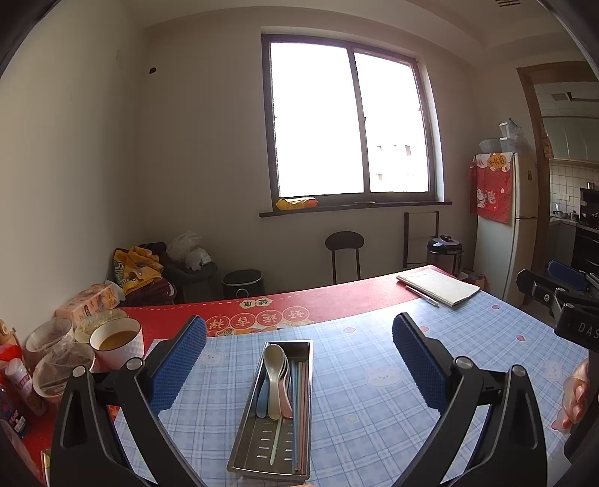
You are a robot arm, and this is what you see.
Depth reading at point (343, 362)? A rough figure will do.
410 mm
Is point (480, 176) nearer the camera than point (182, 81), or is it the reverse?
point (182, 81)
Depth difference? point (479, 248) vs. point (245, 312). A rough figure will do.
937 mm
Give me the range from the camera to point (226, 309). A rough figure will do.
650 mm
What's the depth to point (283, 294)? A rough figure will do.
735 mm
